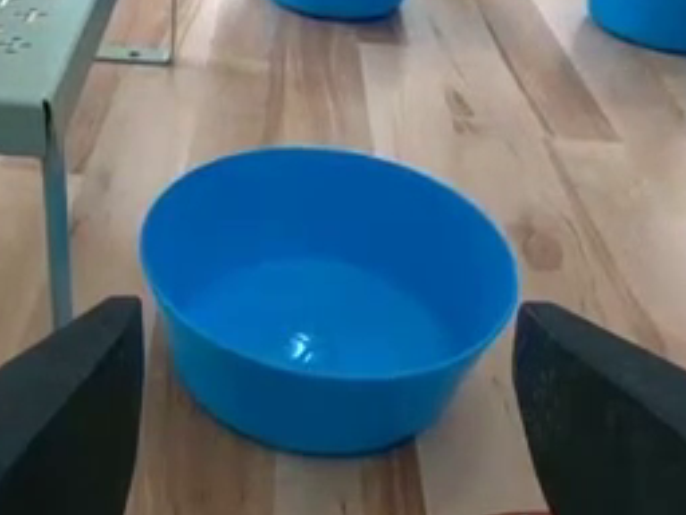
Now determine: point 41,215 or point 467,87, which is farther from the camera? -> point 467,87
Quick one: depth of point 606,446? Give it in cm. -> 8.9cm
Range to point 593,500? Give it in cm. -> 9.2cm
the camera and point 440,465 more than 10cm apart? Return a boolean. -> true
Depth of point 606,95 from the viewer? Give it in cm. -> 54.3cm
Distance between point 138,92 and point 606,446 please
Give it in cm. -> 42.1cm
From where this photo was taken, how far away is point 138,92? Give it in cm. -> 47.0cm
